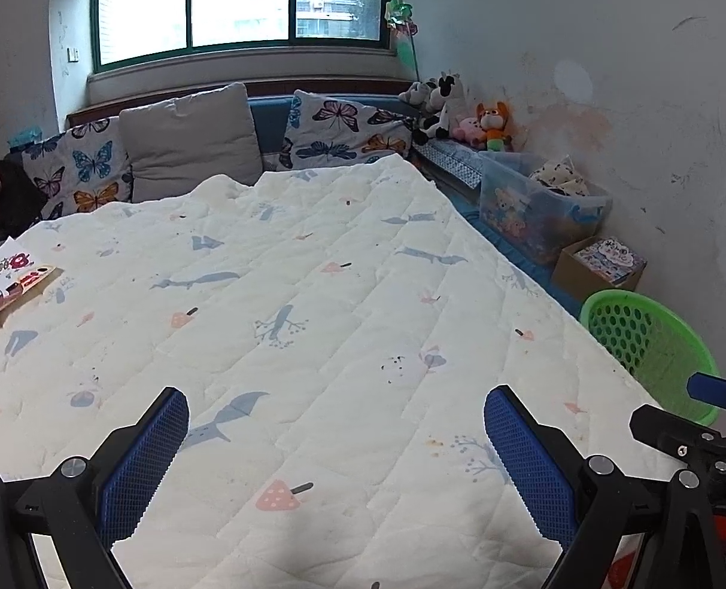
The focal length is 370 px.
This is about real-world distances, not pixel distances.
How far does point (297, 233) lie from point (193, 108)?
1261 millimetres

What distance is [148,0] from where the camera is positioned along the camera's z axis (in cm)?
148.6

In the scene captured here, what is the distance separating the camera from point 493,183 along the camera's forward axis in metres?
1.18

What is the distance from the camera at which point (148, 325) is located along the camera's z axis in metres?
0.32

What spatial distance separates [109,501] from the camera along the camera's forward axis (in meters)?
0.06

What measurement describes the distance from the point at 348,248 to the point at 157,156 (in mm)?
1328

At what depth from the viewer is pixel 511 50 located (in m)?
1.22

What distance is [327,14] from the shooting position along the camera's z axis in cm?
196.4

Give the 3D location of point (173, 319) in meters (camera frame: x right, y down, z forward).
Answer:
(-0.186, 0.026, 0.329)

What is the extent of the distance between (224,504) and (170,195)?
58.72 inches

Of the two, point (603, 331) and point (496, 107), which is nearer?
point (603, 331)

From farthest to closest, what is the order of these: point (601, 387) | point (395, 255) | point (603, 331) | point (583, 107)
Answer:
point (583, 107) → point (603, 331) → point (395, 255) → point (601, 387)

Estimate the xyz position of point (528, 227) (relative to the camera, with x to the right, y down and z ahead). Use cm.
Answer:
(52.4, -20.7, 107.0)

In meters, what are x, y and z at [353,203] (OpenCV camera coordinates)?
(-0.014, -0.145, 0.573)

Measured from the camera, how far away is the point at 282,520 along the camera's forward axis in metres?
0.19

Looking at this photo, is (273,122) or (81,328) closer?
(81,328)

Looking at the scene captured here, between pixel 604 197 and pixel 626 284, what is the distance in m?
0.29

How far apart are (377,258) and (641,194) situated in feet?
3.29

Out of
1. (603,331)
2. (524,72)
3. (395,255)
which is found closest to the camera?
(395,255)

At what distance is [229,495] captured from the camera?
0.20 m

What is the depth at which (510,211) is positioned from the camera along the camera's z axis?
44.45 inches

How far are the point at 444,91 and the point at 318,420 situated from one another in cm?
170.7

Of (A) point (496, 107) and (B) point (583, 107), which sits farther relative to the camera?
(A) point (496, 107)
